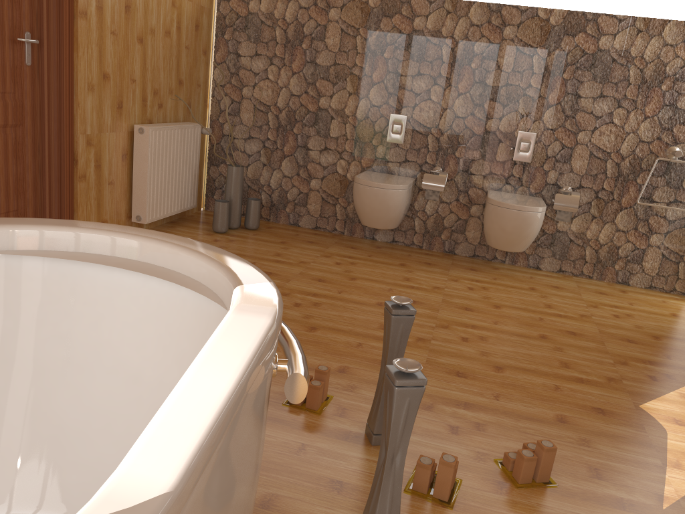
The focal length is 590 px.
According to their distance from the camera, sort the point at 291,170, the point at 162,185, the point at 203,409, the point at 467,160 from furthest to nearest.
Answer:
the point at 291,170
the point at 467,160
the point at 162,185
the point at 203,409

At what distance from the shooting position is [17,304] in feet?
4.30

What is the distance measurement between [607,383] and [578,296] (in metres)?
1.27

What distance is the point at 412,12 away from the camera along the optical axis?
399 centimetres

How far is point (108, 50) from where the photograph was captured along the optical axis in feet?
10.6

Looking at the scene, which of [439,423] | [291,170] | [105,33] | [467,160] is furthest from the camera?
[291,170]

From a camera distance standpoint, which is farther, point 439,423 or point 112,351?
point 439,423

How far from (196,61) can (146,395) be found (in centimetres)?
339

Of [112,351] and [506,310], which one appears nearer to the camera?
[112,351]

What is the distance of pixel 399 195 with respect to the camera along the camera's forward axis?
385 centimetres

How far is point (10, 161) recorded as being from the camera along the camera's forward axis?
9.57 ft

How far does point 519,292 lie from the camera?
3.64 meters

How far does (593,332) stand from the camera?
310 cm

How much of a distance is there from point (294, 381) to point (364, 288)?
2.32 meters

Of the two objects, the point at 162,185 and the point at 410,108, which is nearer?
the point at 162,185

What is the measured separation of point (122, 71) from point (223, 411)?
122 inches

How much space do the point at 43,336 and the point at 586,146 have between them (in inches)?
141

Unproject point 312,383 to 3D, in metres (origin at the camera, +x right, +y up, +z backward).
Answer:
(-0.10, -0.43, -2.02)

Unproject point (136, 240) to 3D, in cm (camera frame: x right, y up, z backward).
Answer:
(-46, 4, -132)

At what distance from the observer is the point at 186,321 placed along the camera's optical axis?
127 cm

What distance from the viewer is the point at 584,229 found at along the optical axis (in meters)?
4.05

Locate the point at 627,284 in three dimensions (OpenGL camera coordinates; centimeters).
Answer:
(196, -19, -407)

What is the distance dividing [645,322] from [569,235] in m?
0.89
